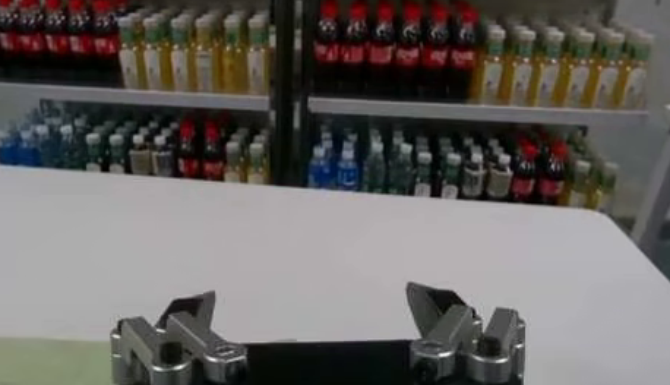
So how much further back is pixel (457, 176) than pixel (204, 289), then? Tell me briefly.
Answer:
Just about 0.94 metres.
